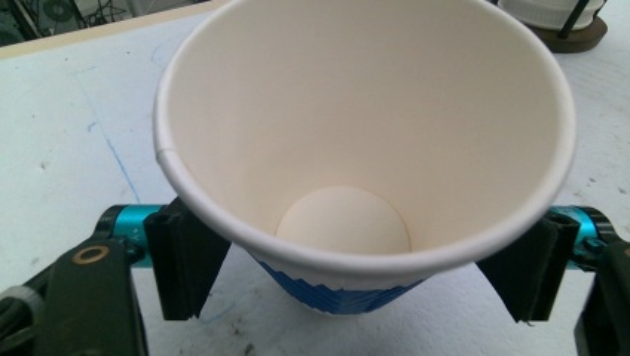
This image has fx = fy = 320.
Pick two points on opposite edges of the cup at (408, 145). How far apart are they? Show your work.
Physical size ≈ 7.2 cm
Endpoints: (155, 145), (574, 145)
Size in the image = 574 - 155 = 419 px
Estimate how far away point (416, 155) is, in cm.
9.9
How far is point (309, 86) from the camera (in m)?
0.09
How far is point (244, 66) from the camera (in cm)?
8.7
